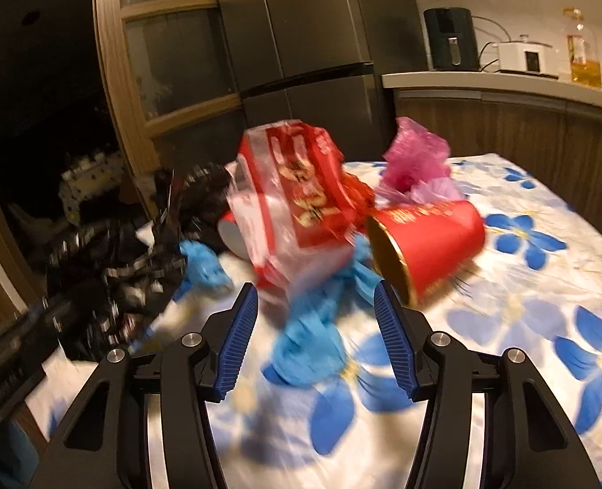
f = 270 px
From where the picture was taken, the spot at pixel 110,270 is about 12.2 cm away.
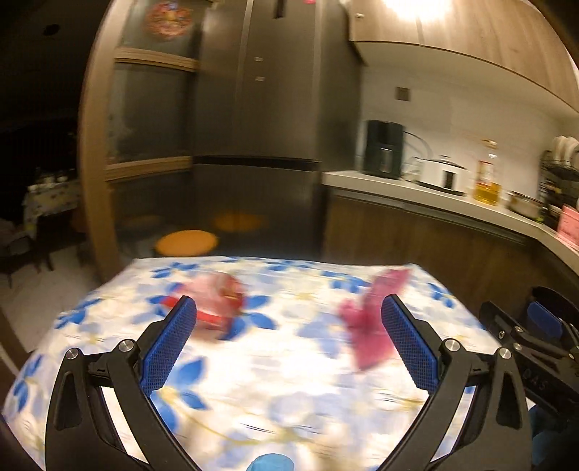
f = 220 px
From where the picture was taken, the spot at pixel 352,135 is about 113.6 cm away.
